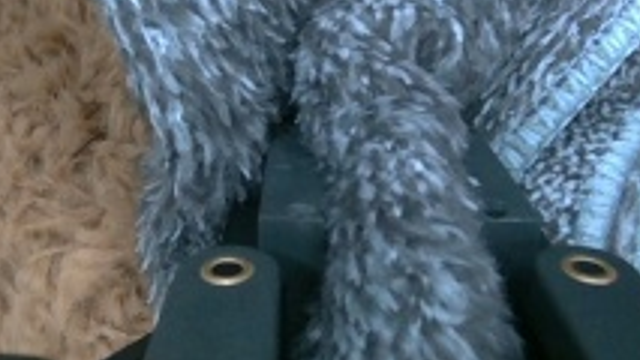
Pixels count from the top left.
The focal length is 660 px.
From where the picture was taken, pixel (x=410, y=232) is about 73 mm away.
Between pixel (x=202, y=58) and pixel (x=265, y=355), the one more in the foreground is pixel (x=265, y=355).
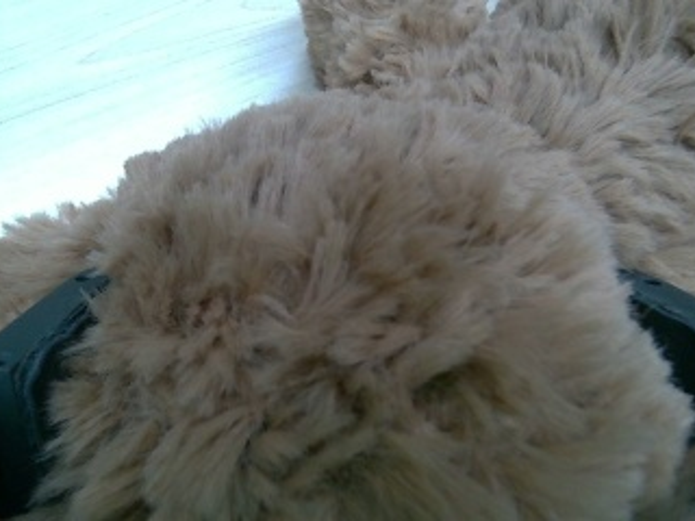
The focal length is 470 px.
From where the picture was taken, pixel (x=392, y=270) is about 62 mm away.
